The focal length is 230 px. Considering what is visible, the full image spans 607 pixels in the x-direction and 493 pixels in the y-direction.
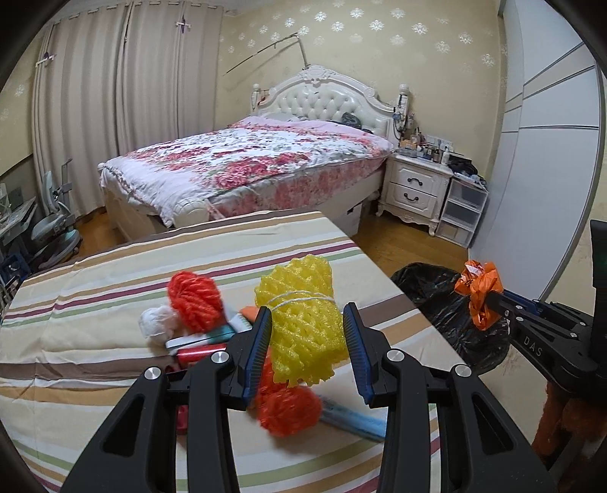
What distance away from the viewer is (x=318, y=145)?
4.032 ft

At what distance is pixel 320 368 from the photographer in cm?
10.9

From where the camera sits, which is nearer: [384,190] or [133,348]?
[133,348]

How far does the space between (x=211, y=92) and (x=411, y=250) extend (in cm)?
313.8

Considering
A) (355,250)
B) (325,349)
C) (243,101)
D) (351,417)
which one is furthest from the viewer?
(243,101)

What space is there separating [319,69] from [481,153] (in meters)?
1.799

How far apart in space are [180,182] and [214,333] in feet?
1.789

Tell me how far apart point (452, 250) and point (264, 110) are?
8.472 ft

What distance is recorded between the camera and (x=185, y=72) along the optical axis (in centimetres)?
192.8

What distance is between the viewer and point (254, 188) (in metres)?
0.703

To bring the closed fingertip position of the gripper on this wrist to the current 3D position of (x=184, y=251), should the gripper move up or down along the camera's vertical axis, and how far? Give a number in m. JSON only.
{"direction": "up", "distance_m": 0.041}

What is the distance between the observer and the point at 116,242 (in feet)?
4.876

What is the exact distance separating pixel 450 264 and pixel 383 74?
6.017ft

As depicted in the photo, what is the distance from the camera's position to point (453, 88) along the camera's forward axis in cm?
135.6

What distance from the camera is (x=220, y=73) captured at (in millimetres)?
2363

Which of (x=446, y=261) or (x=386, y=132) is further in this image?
(x=386, y=132)

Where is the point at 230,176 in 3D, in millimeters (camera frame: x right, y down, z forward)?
(-237, -243, 670)

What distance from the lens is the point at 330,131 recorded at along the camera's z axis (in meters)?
1.694

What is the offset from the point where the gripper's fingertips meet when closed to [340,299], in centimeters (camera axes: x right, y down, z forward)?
(4.3, 2.1, 15.5)

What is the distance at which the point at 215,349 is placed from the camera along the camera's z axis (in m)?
0.195

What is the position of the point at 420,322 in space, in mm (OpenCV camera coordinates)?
(141, 83, 256)

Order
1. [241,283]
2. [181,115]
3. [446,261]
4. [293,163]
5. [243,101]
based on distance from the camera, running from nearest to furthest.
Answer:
[241,283]
[293,163]
[446,261]
[181,115]
[243,101]

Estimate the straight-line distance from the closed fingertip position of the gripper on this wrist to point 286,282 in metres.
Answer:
0.023

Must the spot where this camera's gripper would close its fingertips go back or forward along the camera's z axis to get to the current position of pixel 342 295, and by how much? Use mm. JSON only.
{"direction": "forward", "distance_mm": 160}

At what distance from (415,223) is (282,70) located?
2329 millimetres

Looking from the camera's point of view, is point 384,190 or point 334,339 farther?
point 384,190

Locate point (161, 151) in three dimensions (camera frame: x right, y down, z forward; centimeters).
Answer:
(-91.5, -65.3, 114.8)
